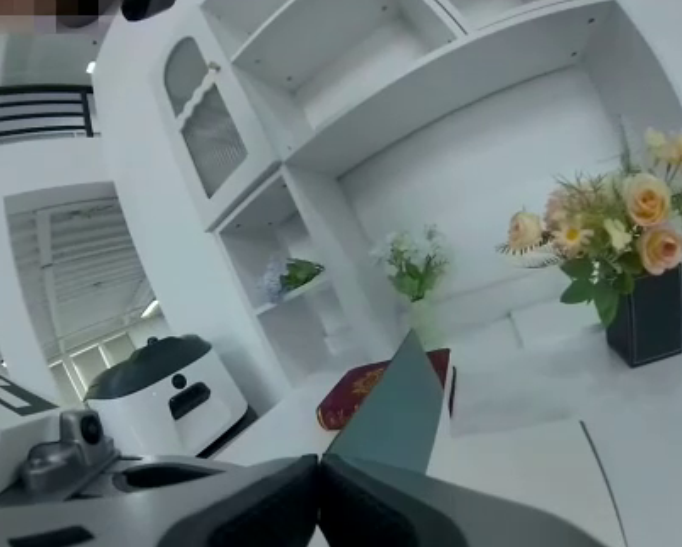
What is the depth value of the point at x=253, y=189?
56.8 centimeters
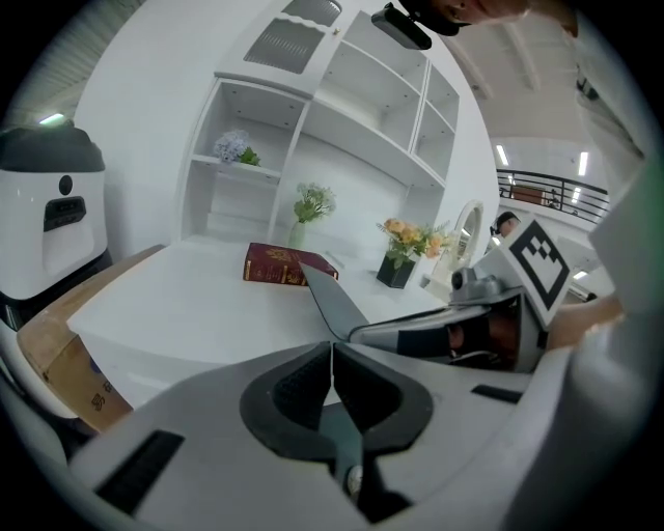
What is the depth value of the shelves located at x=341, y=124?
43.3 centimeters
